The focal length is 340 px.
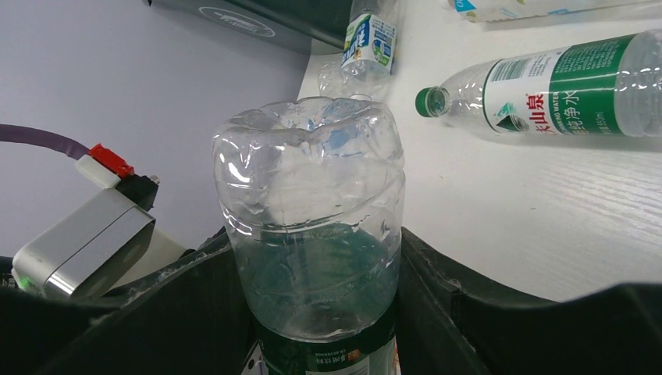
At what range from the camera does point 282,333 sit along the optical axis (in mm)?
98

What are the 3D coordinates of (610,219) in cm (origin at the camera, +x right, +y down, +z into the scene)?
(19.9, 2.3, 23.4)

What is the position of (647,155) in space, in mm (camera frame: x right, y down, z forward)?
(215, -21, 224)

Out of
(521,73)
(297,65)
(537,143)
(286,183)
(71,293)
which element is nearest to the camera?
(286,183)

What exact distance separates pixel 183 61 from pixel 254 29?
0.189 meters

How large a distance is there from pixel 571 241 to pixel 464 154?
0.434 feet

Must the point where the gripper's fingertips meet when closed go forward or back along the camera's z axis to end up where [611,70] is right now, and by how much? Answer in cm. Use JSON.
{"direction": "forward", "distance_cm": 4.8}

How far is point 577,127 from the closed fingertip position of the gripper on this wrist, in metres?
0.197

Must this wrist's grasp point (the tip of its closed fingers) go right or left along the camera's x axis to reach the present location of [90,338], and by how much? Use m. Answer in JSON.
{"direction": "left", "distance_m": 0.030}

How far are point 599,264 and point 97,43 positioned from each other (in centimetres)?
81.7

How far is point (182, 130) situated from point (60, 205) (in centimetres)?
28.5

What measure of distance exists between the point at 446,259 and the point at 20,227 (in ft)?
2.850

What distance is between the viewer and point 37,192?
661mm

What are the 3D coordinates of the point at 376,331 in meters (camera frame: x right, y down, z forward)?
(0.014, 0.044, 0.101)

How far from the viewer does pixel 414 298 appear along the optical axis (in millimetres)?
97

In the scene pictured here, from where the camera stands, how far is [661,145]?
21.9 cm

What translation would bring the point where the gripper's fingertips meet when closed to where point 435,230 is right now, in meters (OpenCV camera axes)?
(0.119, 0.030, 0.216)

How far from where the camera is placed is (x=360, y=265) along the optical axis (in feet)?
0.321

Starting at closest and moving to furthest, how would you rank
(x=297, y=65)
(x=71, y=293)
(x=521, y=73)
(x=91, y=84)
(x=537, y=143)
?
(x=71, y=293)
(x=521, y=73)
(x=537, y=143)
(x=91, y=84)
(x=297, y=65)

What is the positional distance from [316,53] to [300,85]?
11.0 cm

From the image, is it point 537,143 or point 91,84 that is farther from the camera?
point 91,84

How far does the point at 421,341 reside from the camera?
0.296 feet

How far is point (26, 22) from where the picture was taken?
0.591 meters

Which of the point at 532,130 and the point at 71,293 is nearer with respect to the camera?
the point at 71,293

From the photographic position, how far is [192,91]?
72.5 centimetres

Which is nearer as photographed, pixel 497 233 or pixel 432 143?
pixel 497 233

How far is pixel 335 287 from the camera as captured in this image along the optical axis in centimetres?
9.7
